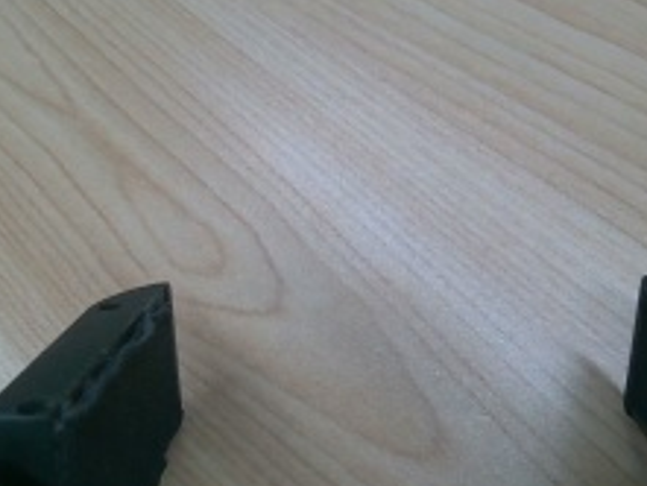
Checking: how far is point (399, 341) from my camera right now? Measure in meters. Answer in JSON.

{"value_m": 0.110}

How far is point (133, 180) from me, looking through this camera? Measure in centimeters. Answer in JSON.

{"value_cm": 13.1}

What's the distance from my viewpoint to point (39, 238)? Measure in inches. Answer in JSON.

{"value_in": 4.9}

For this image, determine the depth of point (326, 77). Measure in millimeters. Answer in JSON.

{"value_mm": 144}

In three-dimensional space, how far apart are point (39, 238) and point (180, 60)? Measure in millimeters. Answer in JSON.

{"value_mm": 53}

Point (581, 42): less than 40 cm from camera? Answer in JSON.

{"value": true}

